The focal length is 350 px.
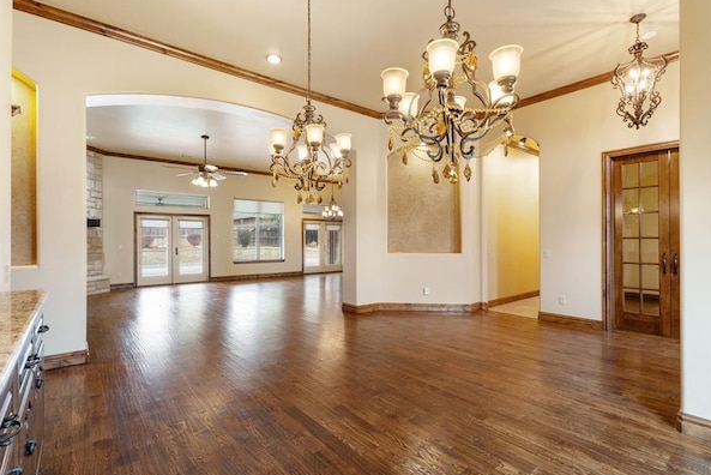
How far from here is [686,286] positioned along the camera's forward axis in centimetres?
234

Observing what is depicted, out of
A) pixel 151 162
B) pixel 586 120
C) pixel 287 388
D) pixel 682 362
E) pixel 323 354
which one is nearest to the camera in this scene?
pixel 682 362

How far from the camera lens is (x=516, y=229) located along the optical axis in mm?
7268

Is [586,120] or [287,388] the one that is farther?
[586,120]

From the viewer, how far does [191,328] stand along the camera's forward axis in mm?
5212

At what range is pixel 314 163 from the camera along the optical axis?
428 centimetres

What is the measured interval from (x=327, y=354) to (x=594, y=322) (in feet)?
12.7

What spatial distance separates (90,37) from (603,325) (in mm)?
7231

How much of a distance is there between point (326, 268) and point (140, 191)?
21.2ft

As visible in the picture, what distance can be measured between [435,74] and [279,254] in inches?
411

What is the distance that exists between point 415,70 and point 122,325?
5679 millimetres

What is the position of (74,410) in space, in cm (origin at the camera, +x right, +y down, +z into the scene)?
(-215, 133, 273)

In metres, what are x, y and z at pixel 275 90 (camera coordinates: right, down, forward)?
(-1.15, -2.10, 4.96)

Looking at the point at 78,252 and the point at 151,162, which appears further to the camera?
the point at 151,162

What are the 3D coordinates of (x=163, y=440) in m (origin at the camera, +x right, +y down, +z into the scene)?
(-1.26, 1.34, 2.34)

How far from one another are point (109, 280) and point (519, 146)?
33.4 ft

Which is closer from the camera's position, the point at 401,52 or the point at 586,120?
the point at 401,52

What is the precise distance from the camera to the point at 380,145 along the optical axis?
20.9 feet

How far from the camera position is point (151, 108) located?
594 centimetres

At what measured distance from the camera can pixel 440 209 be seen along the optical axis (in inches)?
254

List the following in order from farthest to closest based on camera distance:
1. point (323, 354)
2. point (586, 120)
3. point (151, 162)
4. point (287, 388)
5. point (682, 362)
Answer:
point (151, 162) > point (586, 120) > point (323, 354) > point (287, 388) > point (682, 362)

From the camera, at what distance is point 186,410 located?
8.99 feet

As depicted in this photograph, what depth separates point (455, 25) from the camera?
2.47 meters
